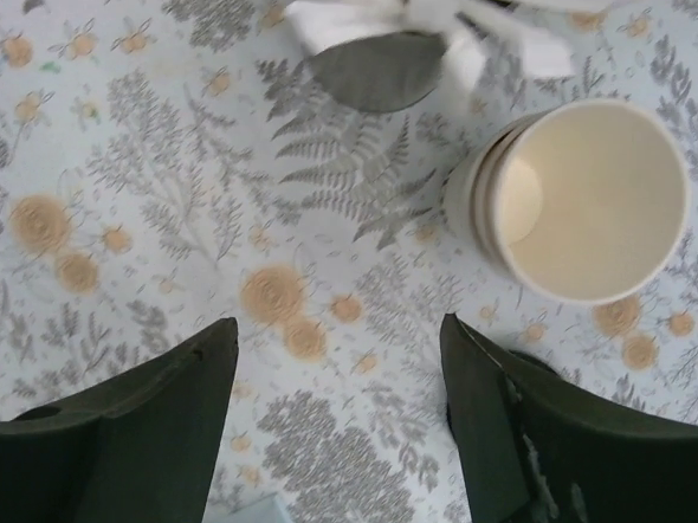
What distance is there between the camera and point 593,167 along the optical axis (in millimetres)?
241

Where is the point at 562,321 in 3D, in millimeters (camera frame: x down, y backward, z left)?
(46, -359, -165)

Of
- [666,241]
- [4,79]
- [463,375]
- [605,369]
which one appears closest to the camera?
[463,375]

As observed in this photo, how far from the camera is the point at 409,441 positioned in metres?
0.37

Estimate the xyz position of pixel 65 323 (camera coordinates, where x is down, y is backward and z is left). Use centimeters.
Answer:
(4.6, -33.7, 20.9)

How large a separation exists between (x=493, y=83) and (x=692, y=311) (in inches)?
9.37

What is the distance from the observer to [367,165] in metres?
0.33

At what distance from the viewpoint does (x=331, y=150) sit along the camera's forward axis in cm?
33.0

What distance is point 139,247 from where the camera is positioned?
0.33 metres

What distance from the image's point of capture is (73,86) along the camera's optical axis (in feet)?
1.03

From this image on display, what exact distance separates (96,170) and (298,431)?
242 mm

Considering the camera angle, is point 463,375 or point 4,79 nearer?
point 463,375

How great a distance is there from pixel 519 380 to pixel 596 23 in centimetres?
33.4

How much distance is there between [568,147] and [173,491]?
0.798ft

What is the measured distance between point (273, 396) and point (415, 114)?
23.4 centimetres

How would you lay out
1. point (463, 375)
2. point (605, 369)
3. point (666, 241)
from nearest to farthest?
point (463, 375)
point (666, 241)
point (605, 369)

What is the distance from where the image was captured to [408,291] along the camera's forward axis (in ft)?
1.14

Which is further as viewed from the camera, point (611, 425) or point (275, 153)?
point (275, 153)

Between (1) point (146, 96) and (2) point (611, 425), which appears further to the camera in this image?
(1) point (146, 96)

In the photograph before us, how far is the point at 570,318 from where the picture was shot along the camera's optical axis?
14.13 inches

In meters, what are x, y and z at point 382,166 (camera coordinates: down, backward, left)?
(-0.068, -0.334, -0.024)

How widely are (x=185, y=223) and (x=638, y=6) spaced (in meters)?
0.35

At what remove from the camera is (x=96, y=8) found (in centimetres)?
30.8
